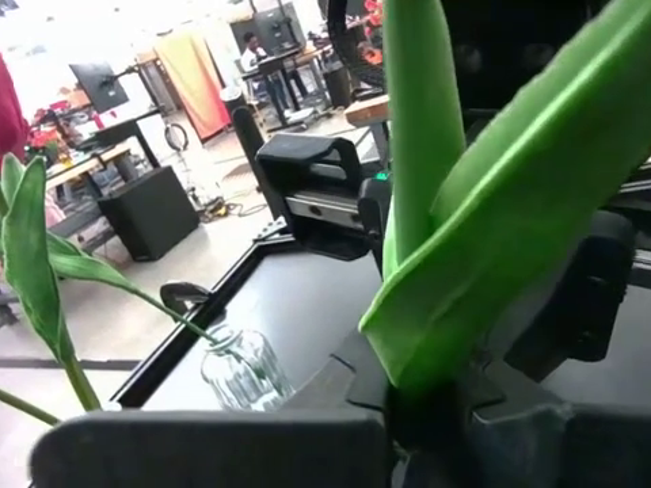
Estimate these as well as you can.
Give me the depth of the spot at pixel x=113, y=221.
349.2 cm
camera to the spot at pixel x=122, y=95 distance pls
401.7 cm
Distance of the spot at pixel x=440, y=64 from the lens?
6.3 cm
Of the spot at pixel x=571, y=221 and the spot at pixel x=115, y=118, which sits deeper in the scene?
the spot at pixel x=115, y=118
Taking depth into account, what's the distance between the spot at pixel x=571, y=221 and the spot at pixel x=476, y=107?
8.1 cm
